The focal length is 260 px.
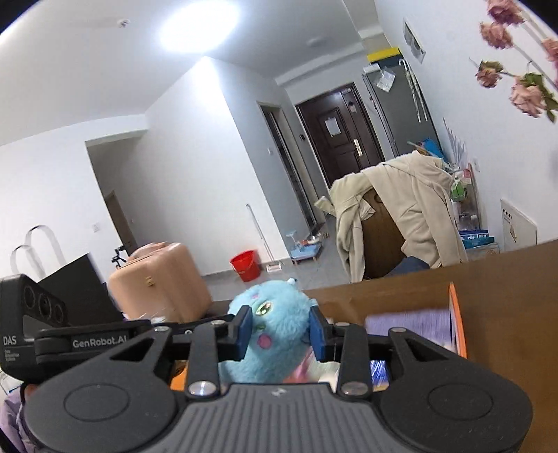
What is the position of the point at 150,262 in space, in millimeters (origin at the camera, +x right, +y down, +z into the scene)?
(-331, 28, 604)

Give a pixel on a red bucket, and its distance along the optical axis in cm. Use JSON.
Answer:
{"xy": [246, 264], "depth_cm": 307.3}

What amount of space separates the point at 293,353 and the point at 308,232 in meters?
3.54

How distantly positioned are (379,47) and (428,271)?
11.435 ft

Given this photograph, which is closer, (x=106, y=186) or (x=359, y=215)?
(x=359, y=215)

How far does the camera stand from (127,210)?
12.765ft

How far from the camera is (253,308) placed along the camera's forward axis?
0.15 m

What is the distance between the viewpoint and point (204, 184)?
10.026 feet

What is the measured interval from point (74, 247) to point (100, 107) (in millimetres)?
1688

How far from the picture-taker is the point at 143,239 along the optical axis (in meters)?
4.01

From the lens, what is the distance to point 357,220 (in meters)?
1.02

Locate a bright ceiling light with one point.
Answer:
(196, 25)

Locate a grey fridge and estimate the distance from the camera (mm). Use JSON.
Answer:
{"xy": [400, 104], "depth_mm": 2211}

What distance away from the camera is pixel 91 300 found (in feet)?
1.56

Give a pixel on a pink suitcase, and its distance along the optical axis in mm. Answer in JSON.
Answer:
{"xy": [160, 282], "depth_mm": 615}

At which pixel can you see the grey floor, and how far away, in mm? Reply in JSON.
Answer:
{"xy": [296, 268], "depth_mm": 2893}

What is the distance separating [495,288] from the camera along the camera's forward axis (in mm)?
341

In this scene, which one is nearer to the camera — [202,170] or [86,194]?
[86,194]

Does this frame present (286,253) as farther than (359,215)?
Yes

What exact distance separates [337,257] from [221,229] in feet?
4.86

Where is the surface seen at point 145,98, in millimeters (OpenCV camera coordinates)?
(-1755, -2004, 2600)

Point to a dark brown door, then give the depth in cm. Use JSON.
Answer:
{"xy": [340, 138], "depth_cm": 421.4}

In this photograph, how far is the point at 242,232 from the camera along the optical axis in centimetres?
314.4
